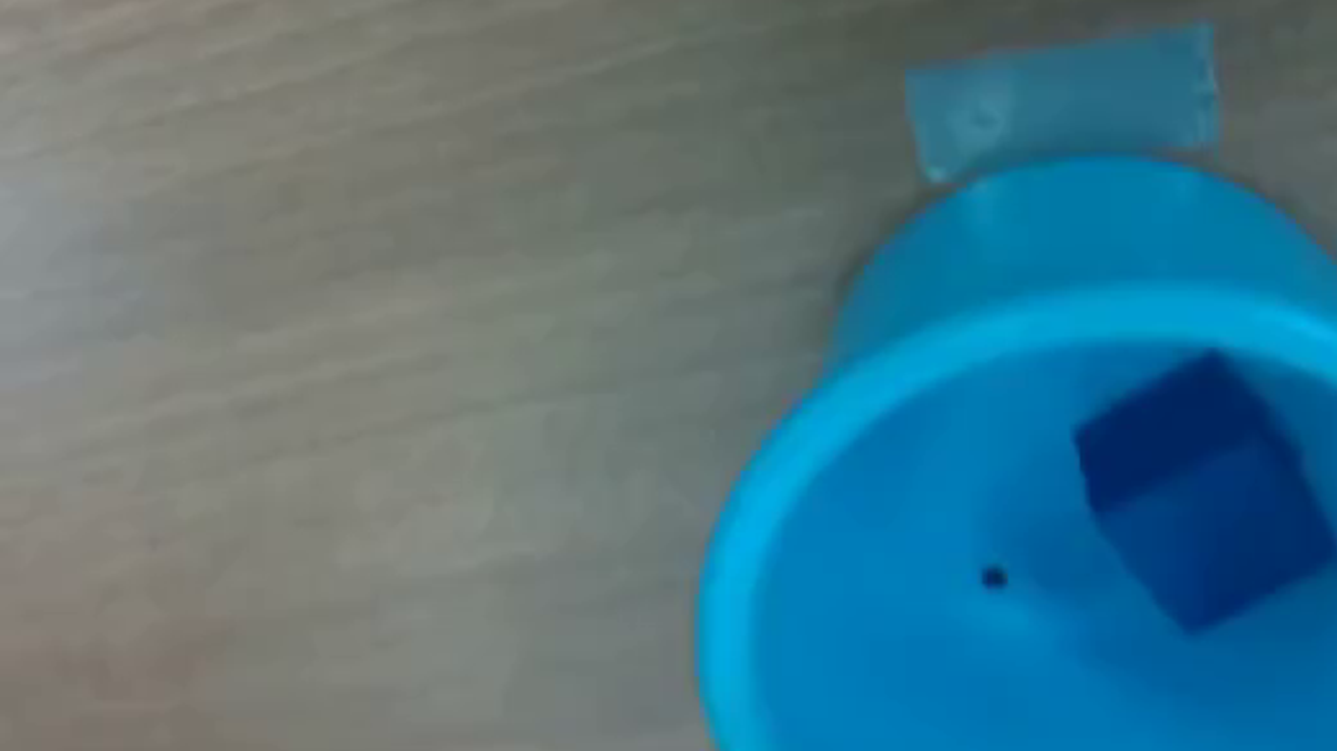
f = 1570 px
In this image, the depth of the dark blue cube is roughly 216 mm.
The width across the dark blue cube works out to 30 mm.
